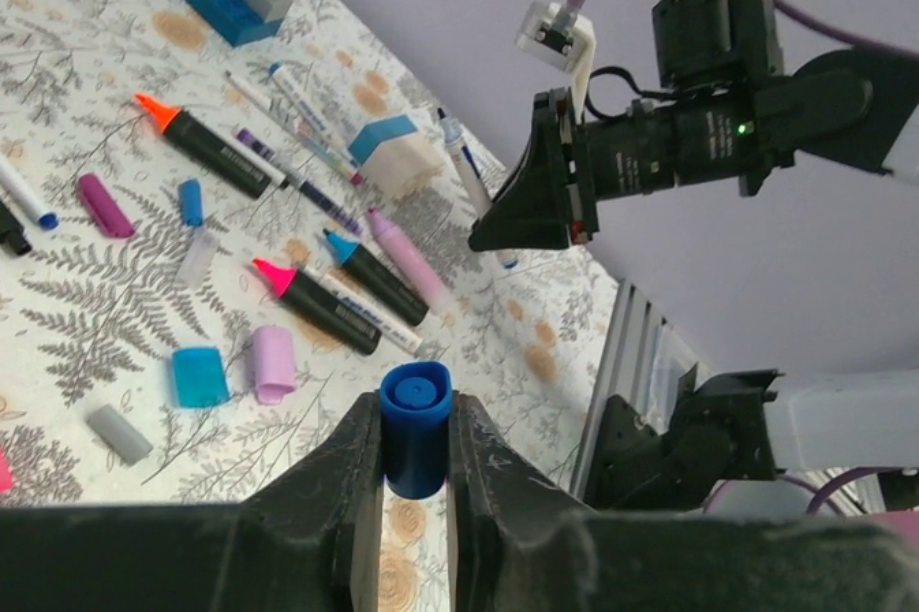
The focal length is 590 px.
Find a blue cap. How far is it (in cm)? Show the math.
Pixel: (418, 383)
Opposite edges: (416, 362), (416, 499)
Apparent span = 499 - 362 = 137 px
Physical span ≈ 3.2 cm
Distance = focal length · physical span / apparent span = 590 · 3.2 / 137 = 13.8 cm
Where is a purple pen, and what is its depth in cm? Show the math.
Pixel: (112, 221)
Opposite edges: (80, 176), (124, 238)
Apparent span = √((124 - 80)² + (238 - 176)²) = 76 px
Physical span ≈ 4.3 cm
Distance = focal length · physical span / apparent span = 590 · 4.3 / 76 = 33.4 cm
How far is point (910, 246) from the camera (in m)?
0.607
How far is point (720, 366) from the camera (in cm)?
75.9
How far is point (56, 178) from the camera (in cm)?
33.2
